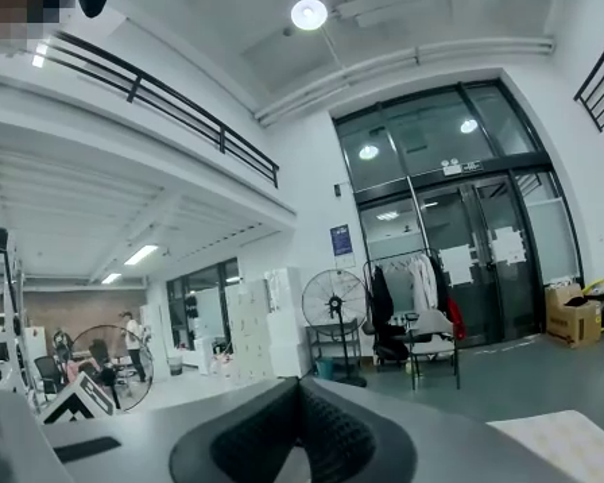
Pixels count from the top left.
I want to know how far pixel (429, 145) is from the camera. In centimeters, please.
That's 289.2 cm.
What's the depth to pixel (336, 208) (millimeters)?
Roughly 3025 mm.
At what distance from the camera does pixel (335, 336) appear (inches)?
The camera is 92.6 in from pixel (335, 336).
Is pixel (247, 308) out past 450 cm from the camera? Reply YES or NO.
NO.
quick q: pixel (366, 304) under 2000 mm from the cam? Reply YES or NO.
NO.
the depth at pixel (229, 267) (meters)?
4.077 m from the camera.
